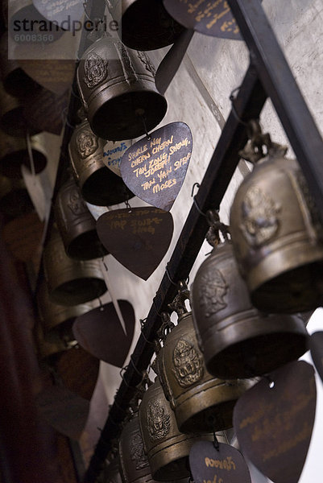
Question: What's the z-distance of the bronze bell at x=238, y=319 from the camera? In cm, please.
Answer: approx. 94.4 cm

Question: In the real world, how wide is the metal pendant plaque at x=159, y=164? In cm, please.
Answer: approx. 8.6 cm

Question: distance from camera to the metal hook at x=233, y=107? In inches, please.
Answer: approx. 39.6 in

